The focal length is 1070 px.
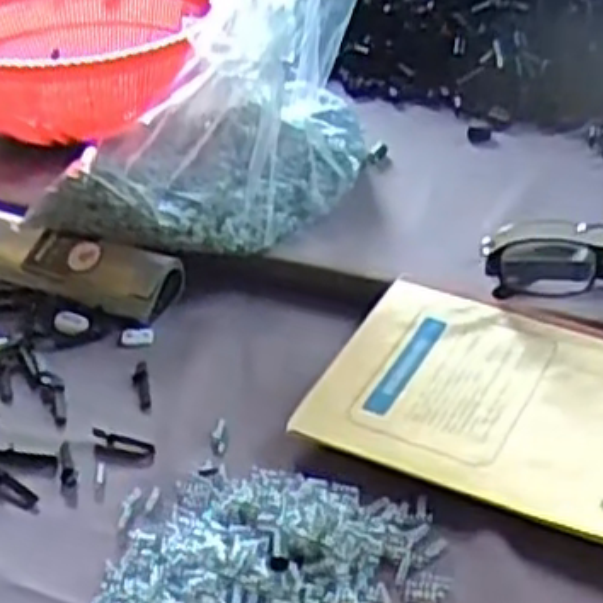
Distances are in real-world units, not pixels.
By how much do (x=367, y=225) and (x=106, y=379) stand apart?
216mm

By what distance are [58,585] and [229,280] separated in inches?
9.89

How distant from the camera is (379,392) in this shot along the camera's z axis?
1.848 ft

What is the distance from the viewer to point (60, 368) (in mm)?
616

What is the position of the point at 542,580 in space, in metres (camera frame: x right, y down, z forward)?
(0.105, 0.121, 0.476)

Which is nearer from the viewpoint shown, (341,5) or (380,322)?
(380,322)

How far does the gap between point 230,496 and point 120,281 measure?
0.199 meters

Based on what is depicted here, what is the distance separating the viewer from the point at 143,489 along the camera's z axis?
529 mm

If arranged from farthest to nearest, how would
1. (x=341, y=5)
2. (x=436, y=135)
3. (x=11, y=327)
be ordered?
(x=436, y=135)
(x=341, y=5)
(x=11, y=327)

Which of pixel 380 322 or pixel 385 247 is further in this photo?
pixel 385 247

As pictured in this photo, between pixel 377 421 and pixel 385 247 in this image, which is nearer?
pixel 377 421

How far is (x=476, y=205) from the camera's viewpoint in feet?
2.435

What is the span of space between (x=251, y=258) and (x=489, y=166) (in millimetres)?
213

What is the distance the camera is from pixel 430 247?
0.714 meters

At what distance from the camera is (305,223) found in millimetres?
706

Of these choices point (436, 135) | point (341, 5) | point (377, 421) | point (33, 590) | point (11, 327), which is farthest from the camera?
point (436, 135)

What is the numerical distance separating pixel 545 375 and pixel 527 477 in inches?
2.92

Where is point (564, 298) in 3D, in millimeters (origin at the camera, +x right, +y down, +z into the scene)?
(151, -2, 623)

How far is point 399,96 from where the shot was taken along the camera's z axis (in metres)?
0.892

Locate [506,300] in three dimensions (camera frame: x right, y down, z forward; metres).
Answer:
(0.118, -0.001, 0.622)

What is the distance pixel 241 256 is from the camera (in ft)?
2.238

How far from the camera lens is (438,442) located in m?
0.537

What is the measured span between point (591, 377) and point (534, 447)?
6.6 cm
